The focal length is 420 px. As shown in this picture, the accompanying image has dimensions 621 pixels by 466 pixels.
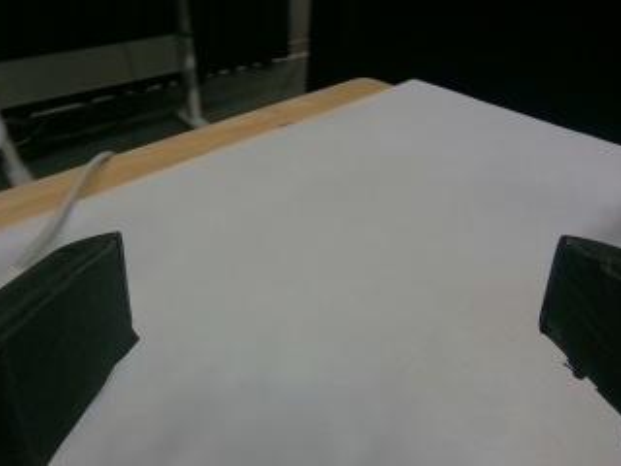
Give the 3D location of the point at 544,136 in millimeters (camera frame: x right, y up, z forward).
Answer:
(292, 120, 534)

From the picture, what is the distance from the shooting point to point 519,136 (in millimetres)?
531

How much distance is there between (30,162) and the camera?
144.1cm

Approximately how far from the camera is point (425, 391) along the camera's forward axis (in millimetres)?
248

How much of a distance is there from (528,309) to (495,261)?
5.1cm

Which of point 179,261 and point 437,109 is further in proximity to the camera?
point 437,109

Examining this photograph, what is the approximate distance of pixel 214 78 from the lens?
216.9 centimetres

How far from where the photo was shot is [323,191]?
408 mm

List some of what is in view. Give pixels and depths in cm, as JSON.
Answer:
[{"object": "white desk", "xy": [350, 222], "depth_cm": 37.2}]

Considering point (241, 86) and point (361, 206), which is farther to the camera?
point (241, 86)

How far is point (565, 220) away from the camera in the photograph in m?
0.397

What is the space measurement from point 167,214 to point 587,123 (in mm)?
770

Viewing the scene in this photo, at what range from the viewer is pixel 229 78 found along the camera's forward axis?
218.7 cm

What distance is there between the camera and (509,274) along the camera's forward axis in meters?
0.333

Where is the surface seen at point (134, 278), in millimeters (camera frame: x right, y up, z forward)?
(-128, -33, 300)

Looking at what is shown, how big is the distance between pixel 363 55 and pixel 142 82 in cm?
102.7

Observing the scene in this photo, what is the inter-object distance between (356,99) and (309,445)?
51.8 cm

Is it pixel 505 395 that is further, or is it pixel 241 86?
pixel 241 86
